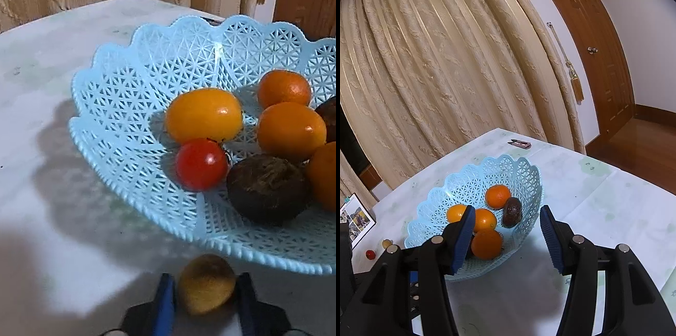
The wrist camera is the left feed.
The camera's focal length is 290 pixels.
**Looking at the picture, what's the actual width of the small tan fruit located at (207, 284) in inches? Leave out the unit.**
1.0

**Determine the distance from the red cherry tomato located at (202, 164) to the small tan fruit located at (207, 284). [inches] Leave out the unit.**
2.5

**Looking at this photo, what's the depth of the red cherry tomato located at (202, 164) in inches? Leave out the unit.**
5.8

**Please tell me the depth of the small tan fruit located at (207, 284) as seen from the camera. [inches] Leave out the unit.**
4.4

